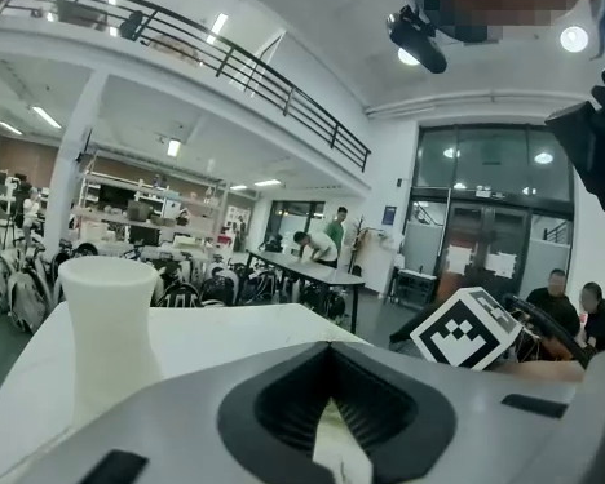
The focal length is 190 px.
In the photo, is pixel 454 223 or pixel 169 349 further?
pixel 454 223

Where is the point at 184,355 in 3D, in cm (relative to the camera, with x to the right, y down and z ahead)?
(-21.7, 20.0, 29.8)

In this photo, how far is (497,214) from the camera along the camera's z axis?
8.657 feet

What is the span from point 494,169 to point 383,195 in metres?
2.495

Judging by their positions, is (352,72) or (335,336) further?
(352,72)

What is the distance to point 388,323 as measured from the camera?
8.765 ft

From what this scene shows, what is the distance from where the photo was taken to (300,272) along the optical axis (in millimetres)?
1451

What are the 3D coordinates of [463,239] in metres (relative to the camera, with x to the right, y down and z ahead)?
(3.127, -0.074, 3.072)

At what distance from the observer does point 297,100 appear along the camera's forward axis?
3.176 m

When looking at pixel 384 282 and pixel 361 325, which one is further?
pixel 384 282

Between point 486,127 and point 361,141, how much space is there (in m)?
2.984

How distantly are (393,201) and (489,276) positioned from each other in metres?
2.517

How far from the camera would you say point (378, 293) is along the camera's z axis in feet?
13.125

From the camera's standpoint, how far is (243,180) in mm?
5467

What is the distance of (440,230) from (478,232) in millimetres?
779

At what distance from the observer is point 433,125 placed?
366.3 cm

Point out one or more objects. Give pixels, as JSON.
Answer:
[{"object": "vase", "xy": [107, 319]}]

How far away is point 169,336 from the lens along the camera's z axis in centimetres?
34.0
